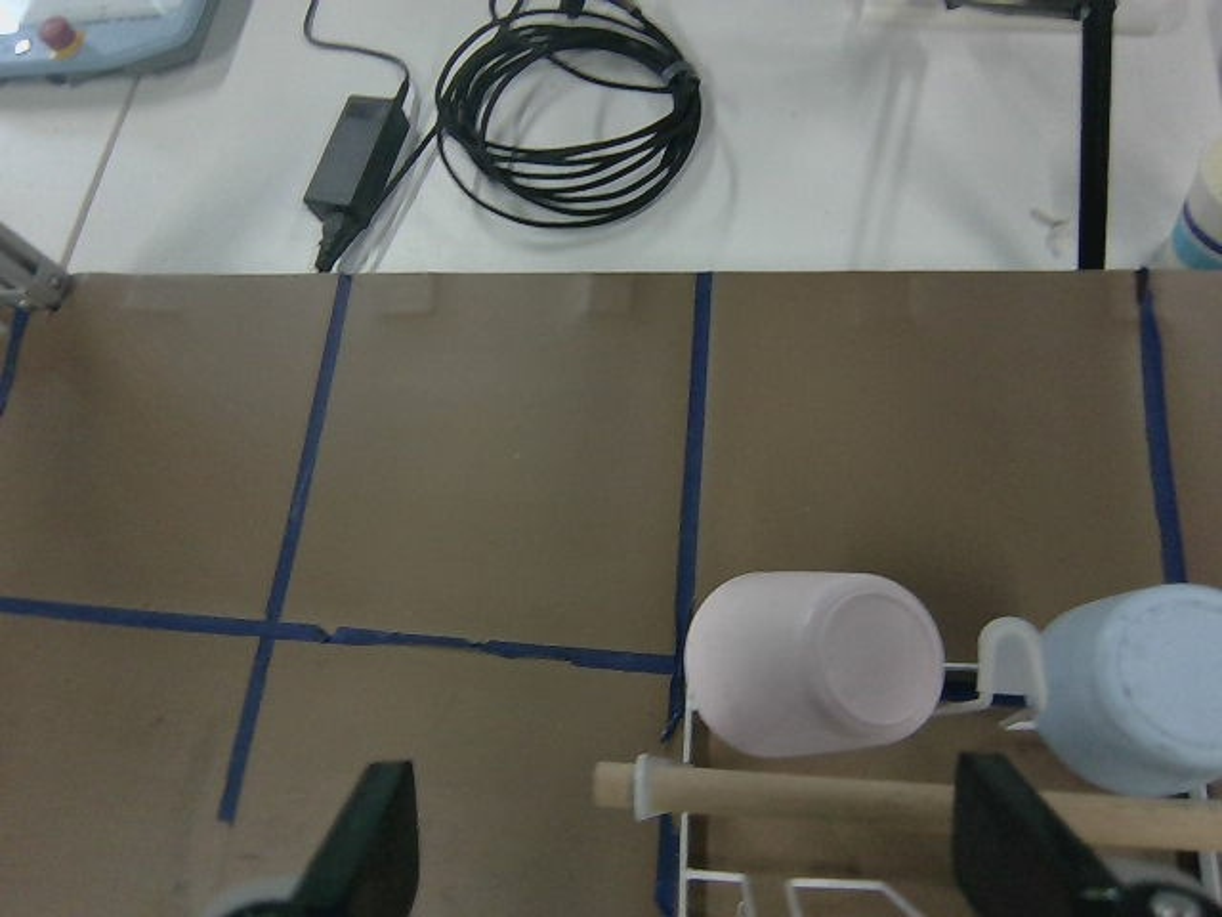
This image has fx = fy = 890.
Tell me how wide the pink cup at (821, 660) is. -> approximately 0.067 metres
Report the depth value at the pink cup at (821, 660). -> approximately 0.298 metres
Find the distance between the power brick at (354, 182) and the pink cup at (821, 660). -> approximately 0.540 metres
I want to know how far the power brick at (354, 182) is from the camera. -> approximately 0.676 metres
